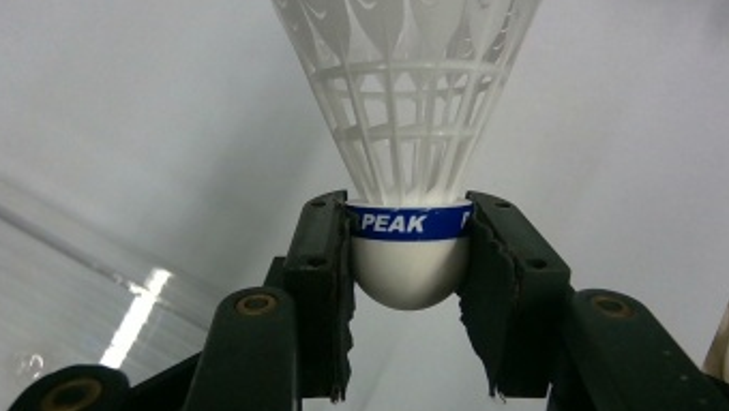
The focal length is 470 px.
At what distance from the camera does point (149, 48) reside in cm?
26.3

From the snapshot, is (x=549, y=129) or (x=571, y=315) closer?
(x=571, y=315)

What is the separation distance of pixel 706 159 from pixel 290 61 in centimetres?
24.0

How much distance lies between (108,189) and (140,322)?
0.244ft

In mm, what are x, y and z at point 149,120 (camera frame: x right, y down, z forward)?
(-119, -47, 258)

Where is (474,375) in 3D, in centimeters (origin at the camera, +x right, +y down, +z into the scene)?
(5.8, 8.9, 24.1)

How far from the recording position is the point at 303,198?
0.253 meters

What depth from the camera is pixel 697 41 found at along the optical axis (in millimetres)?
270

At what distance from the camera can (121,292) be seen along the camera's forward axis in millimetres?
245

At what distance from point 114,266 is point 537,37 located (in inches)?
10.50

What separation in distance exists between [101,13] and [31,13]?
40 mm

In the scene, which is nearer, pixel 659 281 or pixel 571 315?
pixel 571 315

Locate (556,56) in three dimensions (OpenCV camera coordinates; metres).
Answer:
(0.109, -0.085, 0.267)

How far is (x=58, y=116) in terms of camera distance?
0.257 m

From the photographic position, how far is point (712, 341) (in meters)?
0.252

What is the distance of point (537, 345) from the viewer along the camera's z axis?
0.075m

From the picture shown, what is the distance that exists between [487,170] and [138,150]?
0.631 ft

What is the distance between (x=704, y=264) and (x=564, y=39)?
0.147 metres

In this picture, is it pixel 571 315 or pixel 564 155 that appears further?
pixel 564 155

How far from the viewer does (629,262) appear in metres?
0.251

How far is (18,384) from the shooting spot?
23.7 centimetres
